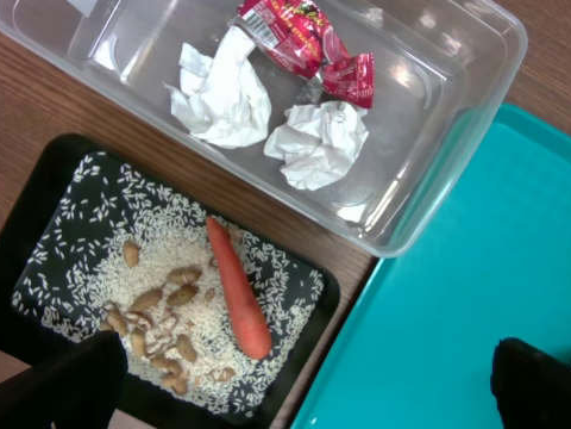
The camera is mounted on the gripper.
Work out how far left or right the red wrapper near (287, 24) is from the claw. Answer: left by 2.0 centimeters
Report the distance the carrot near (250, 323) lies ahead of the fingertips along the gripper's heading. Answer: 18.4 centimeters
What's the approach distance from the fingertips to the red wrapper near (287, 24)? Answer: 28.3 centimeters
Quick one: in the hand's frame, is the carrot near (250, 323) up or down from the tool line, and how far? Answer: down by 15.4 centimeters
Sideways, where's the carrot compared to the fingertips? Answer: left by 5.1 centimeters
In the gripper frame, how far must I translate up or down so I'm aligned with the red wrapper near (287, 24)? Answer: up by 7.4 centimeters
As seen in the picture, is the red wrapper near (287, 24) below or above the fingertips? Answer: above
